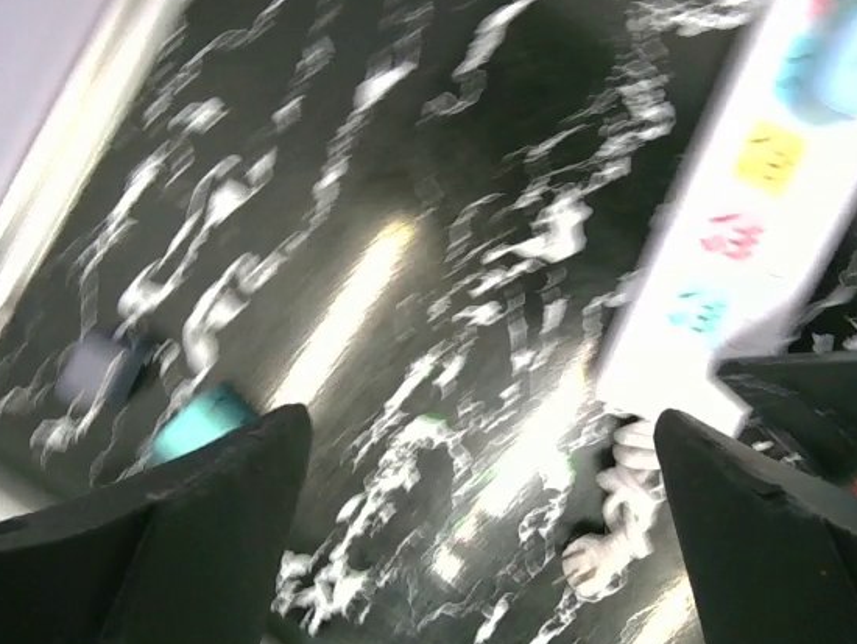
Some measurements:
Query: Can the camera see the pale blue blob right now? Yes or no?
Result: yes
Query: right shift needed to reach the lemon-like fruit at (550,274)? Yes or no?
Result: I can't answer that: there isn't a lemon-like fruit in the photo.
